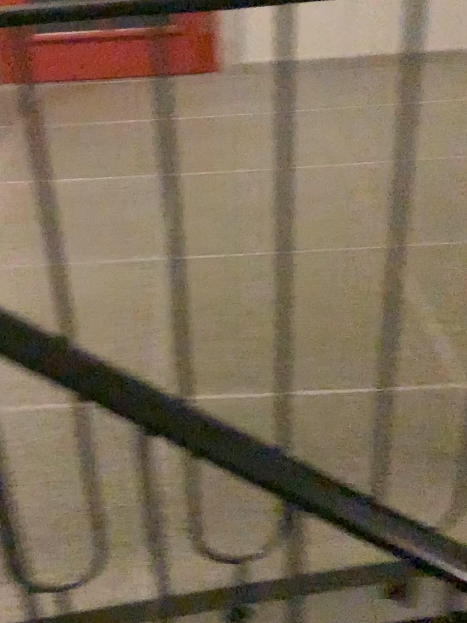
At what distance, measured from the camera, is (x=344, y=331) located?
195cm

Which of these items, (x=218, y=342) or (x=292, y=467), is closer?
(x=292, y=467)

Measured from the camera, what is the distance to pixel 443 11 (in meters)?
4.28

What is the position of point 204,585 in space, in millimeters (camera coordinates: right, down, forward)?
(-51, 470, 1345)

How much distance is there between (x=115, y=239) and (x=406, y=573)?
1.48m

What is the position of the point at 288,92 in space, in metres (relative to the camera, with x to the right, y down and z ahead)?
(0.25, -0.99, 3.51)

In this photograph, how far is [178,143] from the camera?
3186 mm

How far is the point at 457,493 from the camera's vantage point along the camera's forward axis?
149 centimetres

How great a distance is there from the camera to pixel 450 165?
290 centimetres

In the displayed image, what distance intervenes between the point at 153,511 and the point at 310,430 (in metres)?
0.41

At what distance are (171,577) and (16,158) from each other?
2204mm

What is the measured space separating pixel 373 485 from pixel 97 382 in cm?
88

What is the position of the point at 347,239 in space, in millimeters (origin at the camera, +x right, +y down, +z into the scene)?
(350, -222, 2413)

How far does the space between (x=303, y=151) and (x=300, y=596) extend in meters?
2.09

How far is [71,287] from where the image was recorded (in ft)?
7.03

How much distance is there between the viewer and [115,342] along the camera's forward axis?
1.89 meters

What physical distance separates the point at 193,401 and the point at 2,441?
41 cm

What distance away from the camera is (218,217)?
255 cm

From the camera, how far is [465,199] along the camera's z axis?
264cm
